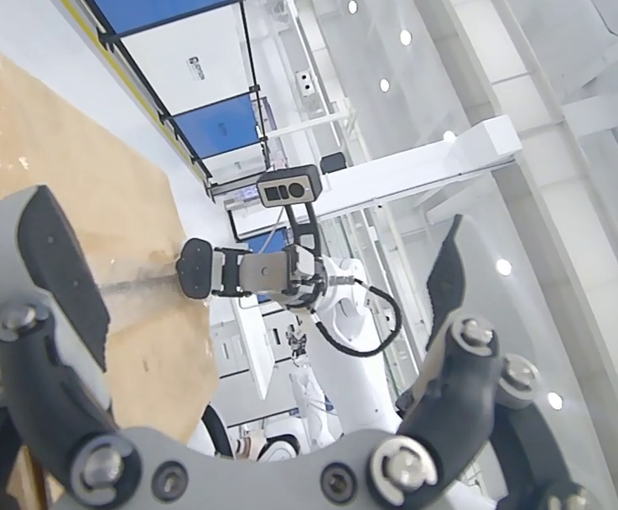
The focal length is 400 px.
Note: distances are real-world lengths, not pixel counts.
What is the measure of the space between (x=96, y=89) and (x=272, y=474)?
3046 mm

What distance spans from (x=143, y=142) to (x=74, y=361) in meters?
3.742

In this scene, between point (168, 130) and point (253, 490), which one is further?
point (168, 130)

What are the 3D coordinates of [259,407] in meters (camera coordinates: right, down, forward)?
(-0.347, 1.055, 2.908)

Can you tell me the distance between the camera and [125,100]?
3095 millimetres

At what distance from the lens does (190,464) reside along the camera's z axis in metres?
0.066

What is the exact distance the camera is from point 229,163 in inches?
242.91

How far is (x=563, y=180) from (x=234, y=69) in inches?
159.32

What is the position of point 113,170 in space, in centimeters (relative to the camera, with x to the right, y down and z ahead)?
(-14.2, -6.0, 27.1)

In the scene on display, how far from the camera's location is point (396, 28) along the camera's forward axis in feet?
20.693

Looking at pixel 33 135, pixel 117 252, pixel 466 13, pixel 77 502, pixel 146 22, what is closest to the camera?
pixel 77 502

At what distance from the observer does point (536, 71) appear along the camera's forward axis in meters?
5.303

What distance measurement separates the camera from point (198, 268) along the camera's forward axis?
38.7 centimetres

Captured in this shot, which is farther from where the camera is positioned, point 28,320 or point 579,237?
point 579,237

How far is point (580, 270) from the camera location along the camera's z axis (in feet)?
16.175

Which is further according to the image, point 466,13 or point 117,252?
point 466,13

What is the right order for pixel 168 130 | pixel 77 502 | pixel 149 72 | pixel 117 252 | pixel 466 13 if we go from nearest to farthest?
pixel 77 502 → pixel 117 252 → pixel 149 72 → pixel 168 130 → pixel 466 13

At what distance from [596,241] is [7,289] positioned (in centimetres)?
593.4

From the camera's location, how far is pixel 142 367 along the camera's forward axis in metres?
0.259

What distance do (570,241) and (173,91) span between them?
4755 mm

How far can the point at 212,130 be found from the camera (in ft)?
15.950

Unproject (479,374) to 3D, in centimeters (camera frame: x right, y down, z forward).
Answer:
(3.1, 2.1, 8.0)

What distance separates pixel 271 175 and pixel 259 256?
9.3cm
